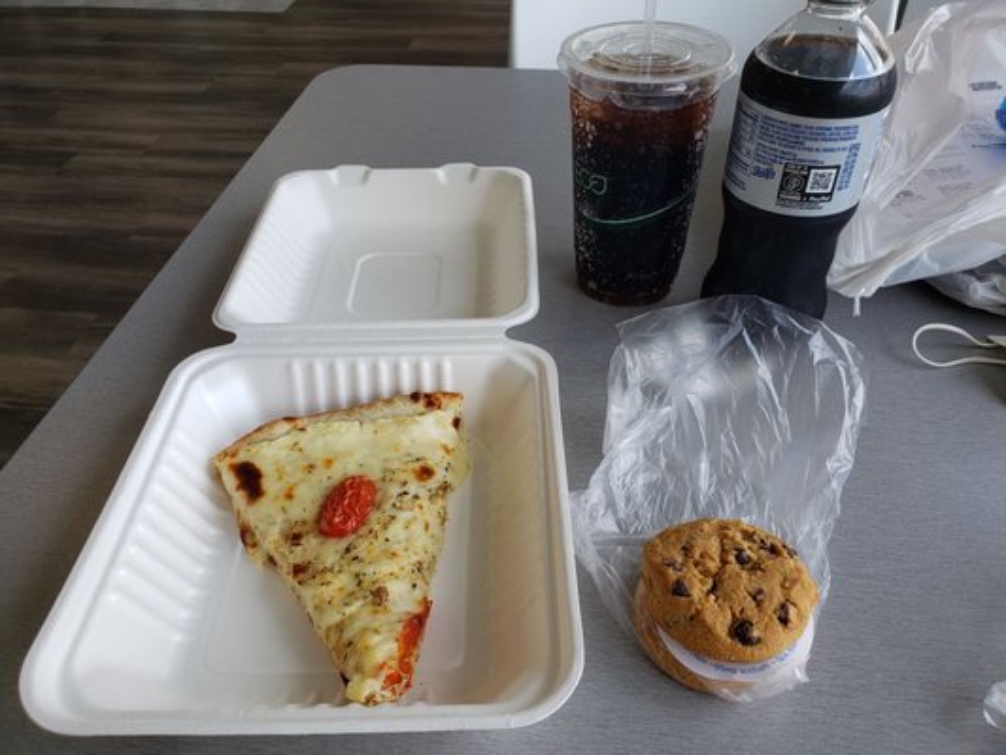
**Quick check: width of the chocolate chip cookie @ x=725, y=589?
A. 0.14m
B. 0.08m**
B. 0.08m

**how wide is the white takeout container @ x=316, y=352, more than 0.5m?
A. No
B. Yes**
A. No

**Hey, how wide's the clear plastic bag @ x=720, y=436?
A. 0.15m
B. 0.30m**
A. 0.15m

